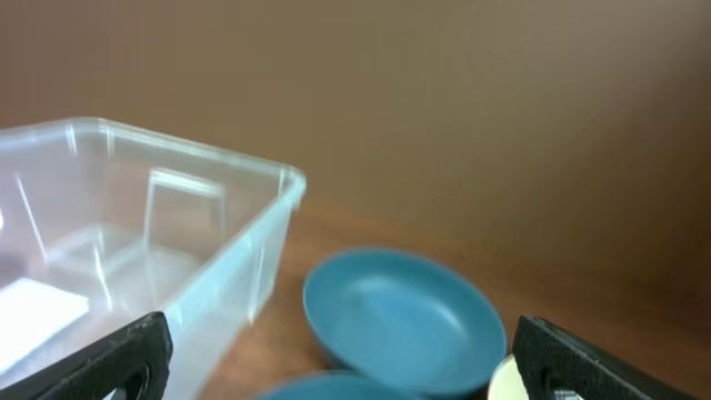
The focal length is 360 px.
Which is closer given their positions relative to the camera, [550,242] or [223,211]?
[223,211]

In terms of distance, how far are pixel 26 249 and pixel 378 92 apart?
475mm

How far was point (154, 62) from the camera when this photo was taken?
599 mm

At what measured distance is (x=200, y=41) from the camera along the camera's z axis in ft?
1.886

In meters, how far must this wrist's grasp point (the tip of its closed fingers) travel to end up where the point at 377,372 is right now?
0.270

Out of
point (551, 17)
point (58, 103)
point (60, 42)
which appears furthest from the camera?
point (58, 103)

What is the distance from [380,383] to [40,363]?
0.839 feet

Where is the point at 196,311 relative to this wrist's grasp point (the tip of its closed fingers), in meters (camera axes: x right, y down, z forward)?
(-0.071, 0.017, 0.069)

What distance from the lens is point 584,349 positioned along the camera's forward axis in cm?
7.3

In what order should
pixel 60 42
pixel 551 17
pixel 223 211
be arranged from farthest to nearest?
pixel 60 42, pixel 551 17, pixel 223 211

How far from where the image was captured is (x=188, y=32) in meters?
0.573

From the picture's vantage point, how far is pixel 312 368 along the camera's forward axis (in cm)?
32.2

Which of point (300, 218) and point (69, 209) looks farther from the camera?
point (300, 218)

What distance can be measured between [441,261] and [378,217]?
0.474 feet

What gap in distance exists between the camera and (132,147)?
40.7 cm

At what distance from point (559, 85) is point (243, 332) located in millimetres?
530

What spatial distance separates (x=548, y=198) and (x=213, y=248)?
1.678ft

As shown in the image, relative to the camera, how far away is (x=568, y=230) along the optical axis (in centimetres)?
60.0

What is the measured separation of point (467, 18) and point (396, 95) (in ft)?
0.470

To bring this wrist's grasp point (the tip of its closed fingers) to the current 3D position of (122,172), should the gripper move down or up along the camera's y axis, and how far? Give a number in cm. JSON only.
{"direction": "up", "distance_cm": 6.5}

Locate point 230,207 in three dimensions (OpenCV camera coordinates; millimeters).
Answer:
(-137, 10, 406)

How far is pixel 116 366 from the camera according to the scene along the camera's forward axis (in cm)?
7.0

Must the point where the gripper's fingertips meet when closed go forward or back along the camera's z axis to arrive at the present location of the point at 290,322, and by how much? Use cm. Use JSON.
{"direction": "forward", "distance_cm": 27.4}

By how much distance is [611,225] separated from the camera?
1.921 ft

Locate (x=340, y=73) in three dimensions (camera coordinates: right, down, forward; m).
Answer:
(-0.018, -0.194, 0.560)

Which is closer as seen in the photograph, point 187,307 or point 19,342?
point 187,307

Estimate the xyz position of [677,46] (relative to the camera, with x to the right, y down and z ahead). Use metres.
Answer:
(0.437, -0.205, 0.481)
